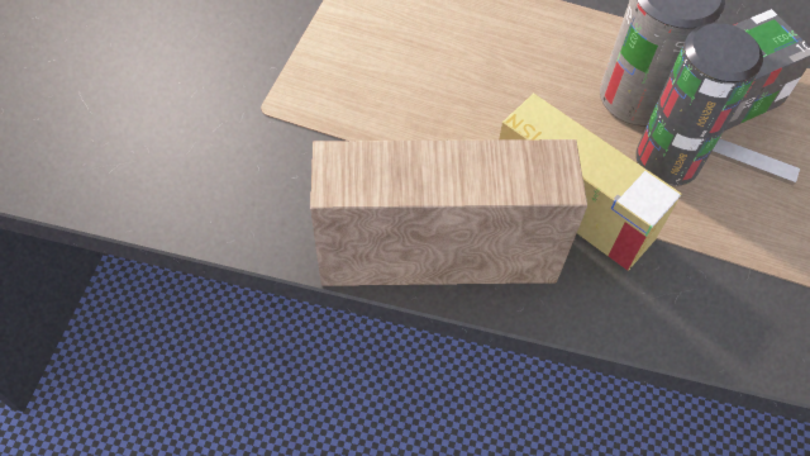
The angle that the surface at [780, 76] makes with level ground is 89°.
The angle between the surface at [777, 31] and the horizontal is 0°.
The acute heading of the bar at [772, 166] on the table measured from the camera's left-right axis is 26°.
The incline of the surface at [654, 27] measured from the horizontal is 89°.
